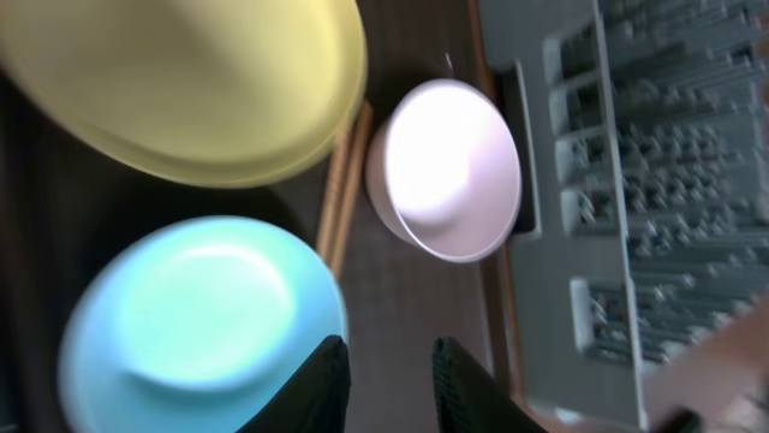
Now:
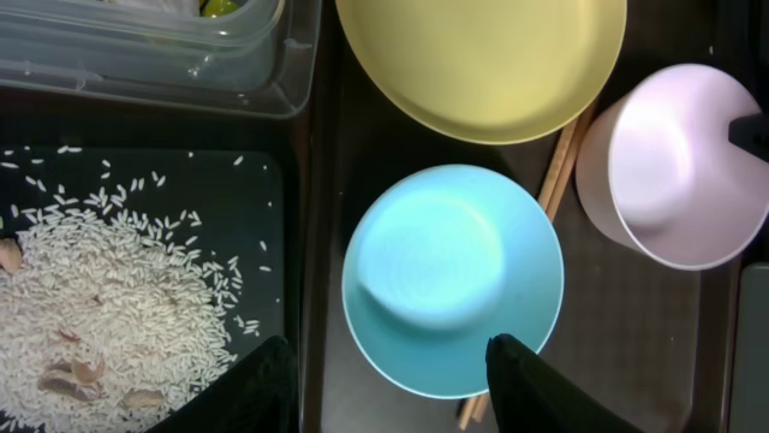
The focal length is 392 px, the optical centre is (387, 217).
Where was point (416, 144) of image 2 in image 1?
[165, 194]
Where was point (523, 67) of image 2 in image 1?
[275, 93]
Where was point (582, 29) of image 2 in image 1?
[328, 49]
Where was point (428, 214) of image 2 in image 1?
[197, 268]
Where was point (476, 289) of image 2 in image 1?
[271, 331]
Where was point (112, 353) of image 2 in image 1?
out of view
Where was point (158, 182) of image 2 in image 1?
out of view
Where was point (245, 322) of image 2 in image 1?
out of view
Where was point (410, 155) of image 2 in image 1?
[160, 208]
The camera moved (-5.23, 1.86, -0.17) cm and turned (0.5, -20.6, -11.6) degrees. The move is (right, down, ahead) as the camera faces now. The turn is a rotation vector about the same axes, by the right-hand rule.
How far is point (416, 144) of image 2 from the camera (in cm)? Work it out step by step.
Match in image 1: (165, 194)
Lens distortion: small
With the camera's turn undone = (165, 194) rotated by (-0.5, 20.6, 11.6) degrees = (332, 174)
Disparity in x = 332 − 416 = -84 px
Pixels from centre = 332 − 387 = -55 px
Depth = (focal length × move right − pixels from centre × move ahead) ÷ disparity = (392 × (-5.23) − (-55) × (-0.17)) ÷ (-84) = (-2050.16 − 9.35) ÷ (-84) = -2059.51 ÷ (-84) = 24.5 cm
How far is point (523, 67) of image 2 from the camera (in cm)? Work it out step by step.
Match in image 1: (275, 93)
Lens distortion: small
With the camera's turn undone = (275, 93) rotated by (-0.5, 20.6, 11.6) degrees = (444, 94)
Disparity in x = 444 − 523 = -79 px
Pixels from centre = 444 − 387 = 57 px
Depth = (focal length × move right − pixels from centre × move ahead) ÷ disparity = (392 × (-5.23) − 57 × (-0.17)) ÷ (-79) = (-2050.16 − (-9.69)) ÷ (-79) = -2040.47 ÷ (-79) = 25.8 cm
